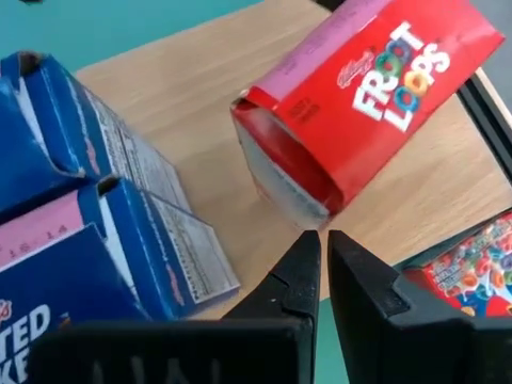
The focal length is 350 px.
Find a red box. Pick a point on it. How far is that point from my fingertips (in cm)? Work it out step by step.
Where the fingertips would meet: at (330, 248), depth ≈ 10.9 cm
Red box: at (395, 51), depth ≈ 9.2 cm
Ahead = object depth - fingertip depth = 9.2 - 10.9 = -1.7 cm
Right of the fingertips ≈ 1.6 cm
Down from the fingertips ≈ -5.5 cm
Total distance = √(ahead² + right² + down²) = √((-1.7)² + 1.6² + (-5.5)²) = 6.0 cm
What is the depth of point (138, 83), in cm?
22.3
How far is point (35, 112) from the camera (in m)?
0.088
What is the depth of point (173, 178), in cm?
19.5
